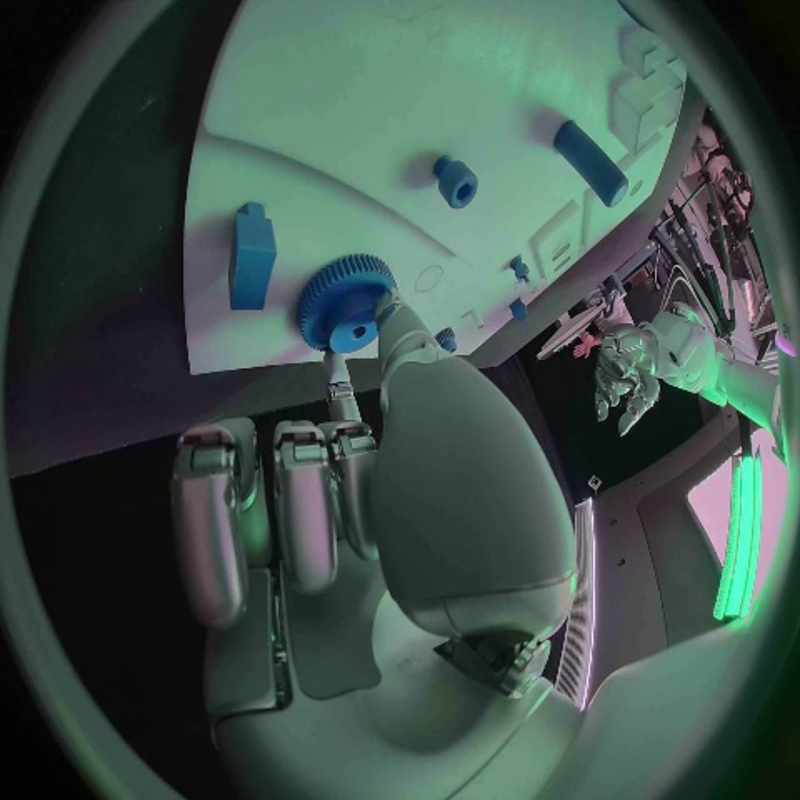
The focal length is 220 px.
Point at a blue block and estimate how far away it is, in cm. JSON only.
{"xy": [254, 254], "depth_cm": 5.4}
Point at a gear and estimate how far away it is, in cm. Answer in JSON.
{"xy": [347, 304], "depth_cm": 11.1}
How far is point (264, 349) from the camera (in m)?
0.127
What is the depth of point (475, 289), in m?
0.195
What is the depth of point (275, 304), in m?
0.104
